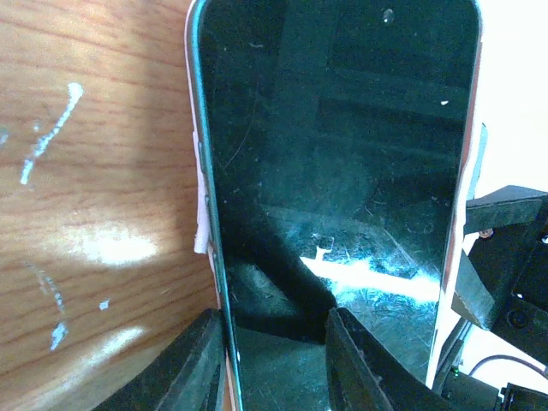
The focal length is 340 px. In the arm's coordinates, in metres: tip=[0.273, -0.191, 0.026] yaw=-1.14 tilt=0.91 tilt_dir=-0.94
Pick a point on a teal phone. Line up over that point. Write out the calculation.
Teal phone: at (331, 104)
Where the gripper would land: (275, 329)
Error right in the picture ≈ 0.011 m
Error up in the picture ≈ 0.061 m
Picture right, in the arm's axes = (cos(yaw), sin(yaw)) = (cos(-1.14), sin(-1.14)) = (0.418, -0.909)
Picture up, in the arm's axes = (-sin(yaw), cos(yaw)) = (0.909, 0.418)
Move = error right · picture right + error up · picture up = 0.011 · (0.418, -0.909) + 0.061 · (0.909, 0.418) = (0.060, 0.015) m
New position = tip + move = (0.273, -0.191) + (0.060, 0.015) = (0.333, -0.176) m
Length of the move = √(0.060² + 0.015²) = 0.062 m
Lined up before moving (within 0.02 m)? 0.062 ≥ 0.02, so no
